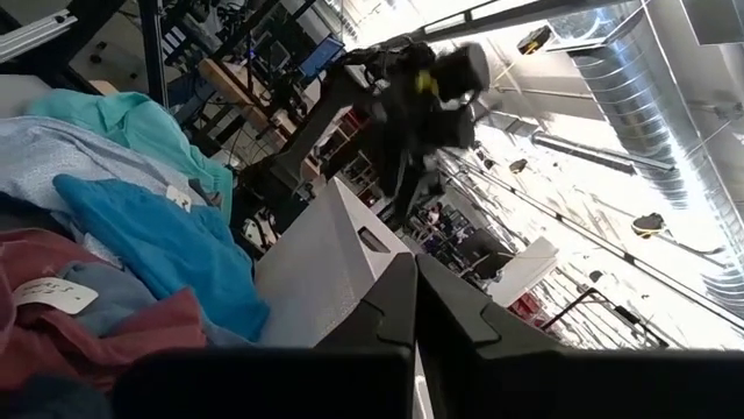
**Question:** how far is the hand from the dark red garment at column 48, row 347 at the finger tips
Tell me briefly.
**Answer:** About 24.3 centimetres straight-line.

**Question:** Estimate how far the black garment at column 21, row 215 sits to the left or right of the gripper tips. Tell me briefly.
**Answer:** Probably 34.4 centimetres left.

**Question:** how far left-right is the bright blue garment at column 174, row 244 relative to the hand
Tell me briefly.
**Answer:** About 21.3 centimetres left.

**Question:** Is the bright blue garment at column 174, row 244 beyond where the jaws end up after a 14 centimetres advance along their pointing direction?
**Answer:** yes

